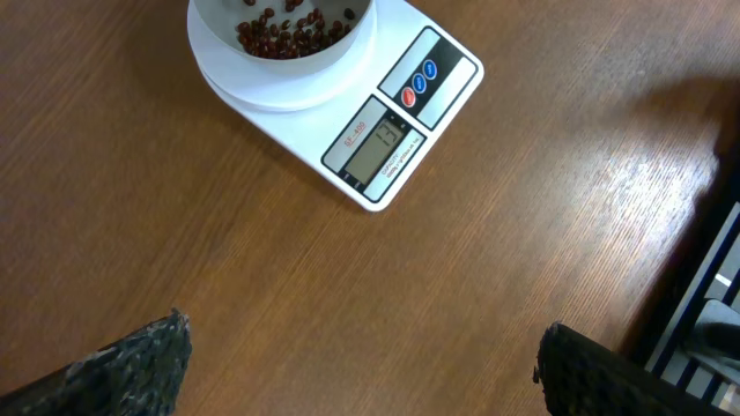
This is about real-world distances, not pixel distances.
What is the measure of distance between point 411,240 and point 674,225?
22.1 cm

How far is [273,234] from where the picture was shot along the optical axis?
302 millimetres

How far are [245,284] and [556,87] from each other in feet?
1.009

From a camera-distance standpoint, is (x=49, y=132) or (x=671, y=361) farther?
(x=49, y=132)

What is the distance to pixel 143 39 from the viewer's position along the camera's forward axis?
12.59 inches

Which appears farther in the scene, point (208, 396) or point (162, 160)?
point (162, 160)

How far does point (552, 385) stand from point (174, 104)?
0.332m

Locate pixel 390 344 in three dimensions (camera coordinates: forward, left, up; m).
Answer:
(0.294, -0.015, -0.106)

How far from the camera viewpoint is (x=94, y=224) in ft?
0.987

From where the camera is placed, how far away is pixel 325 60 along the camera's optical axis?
0.809 ft

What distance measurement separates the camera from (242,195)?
0.305 meters

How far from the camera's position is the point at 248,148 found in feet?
1.016

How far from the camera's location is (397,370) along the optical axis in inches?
11.48

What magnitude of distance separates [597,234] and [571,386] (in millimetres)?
264

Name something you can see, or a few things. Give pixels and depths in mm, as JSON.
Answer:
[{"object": "display", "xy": [372, 148], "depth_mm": 292}]

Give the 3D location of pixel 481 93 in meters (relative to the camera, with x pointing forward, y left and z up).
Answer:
(0.319, -0.094, 0.099)

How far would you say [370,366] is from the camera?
29.1 centimetres

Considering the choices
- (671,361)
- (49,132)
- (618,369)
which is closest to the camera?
(618,369)
